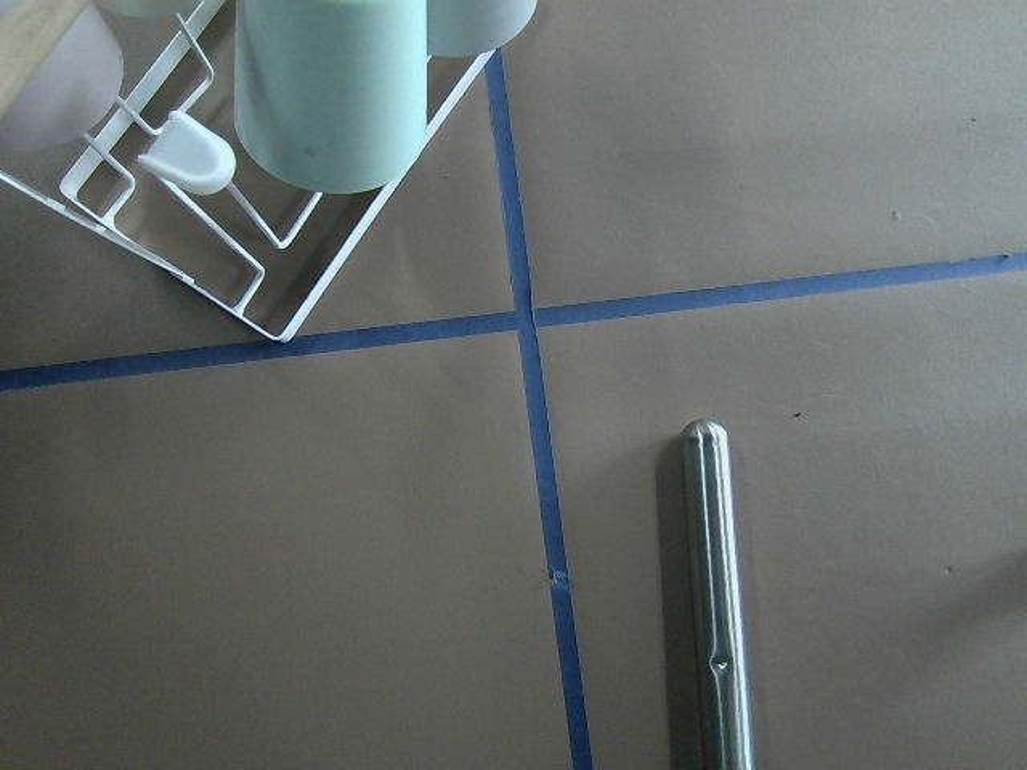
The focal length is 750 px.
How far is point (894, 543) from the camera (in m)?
0.392
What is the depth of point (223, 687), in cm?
36.5
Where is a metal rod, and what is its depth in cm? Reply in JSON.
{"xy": [703, 441], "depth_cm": 37.0}
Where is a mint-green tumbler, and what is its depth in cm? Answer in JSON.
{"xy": [329, 71], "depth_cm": 24.7}
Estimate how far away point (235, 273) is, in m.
0.375
